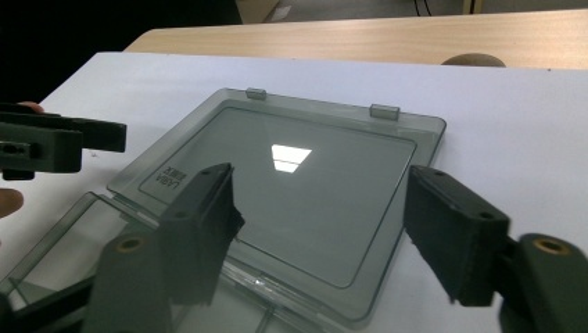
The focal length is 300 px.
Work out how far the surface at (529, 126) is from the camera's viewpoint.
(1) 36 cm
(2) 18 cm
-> 2
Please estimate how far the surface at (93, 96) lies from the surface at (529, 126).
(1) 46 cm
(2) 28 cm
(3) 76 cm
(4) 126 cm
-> 1
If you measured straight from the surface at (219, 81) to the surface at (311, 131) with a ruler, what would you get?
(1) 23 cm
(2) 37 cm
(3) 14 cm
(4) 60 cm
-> 3
